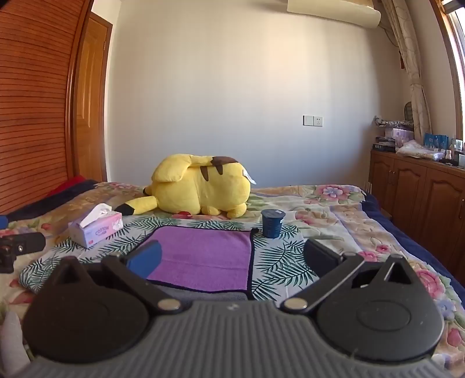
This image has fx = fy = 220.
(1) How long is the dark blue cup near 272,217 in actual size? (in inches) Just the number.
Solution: 3.2
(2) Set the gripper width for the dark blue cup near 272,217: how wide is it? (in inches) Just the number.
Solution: 2.0
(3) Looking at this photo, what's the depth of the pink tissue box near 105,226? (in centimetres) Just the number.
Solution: 51.4
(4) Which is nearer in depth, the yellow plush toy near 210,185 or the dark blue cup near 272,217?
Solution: dark blue cup
